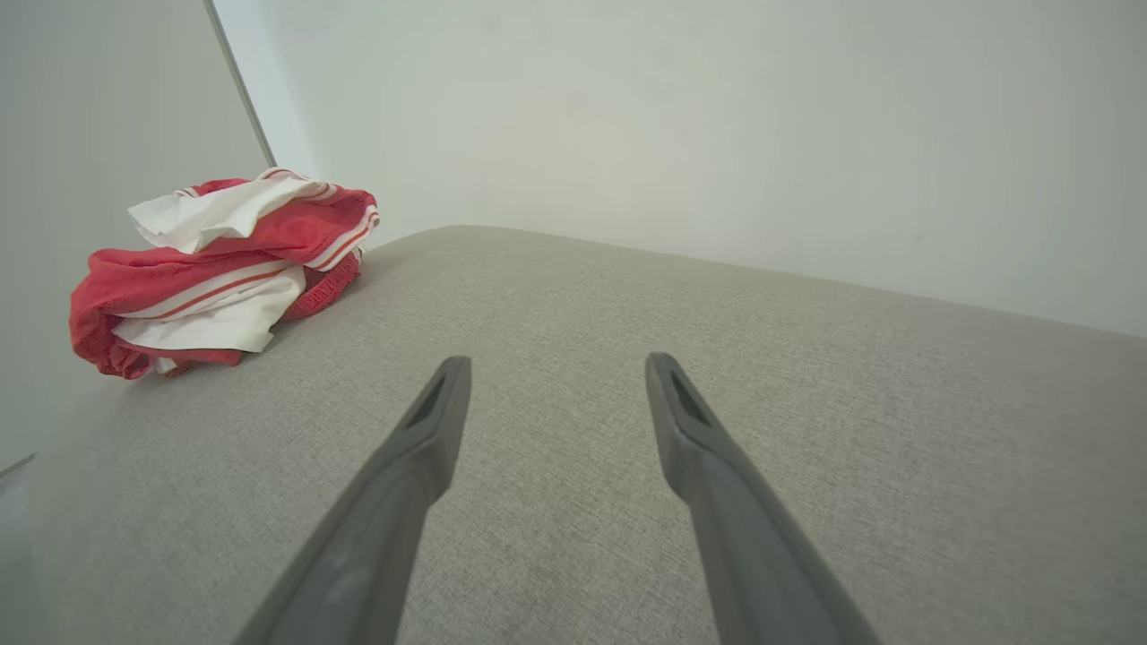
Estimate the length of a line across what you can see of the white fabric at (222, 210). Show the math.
Real size ≈ 14.1 cm
Edge pixels: (142, 234), (321, 181)
Size in pixels = √((321 − 142)² + (234 − 181)²) = 187 px
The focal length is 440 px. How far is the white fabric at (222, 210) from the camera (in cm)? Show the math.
Depth = focal length × real size / size in pixels = 440 × 14.1 / 187 = 33.2 cm
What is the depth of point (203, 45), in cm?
78.4
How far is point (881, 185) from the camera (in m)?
0.432
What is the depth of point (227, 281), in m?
0.338
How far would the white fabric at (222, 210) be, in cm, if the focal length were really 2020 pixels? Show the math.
Depth = focal length × real size / size in pixels = 2020 × 14.1 / 187 = 152.3 cm
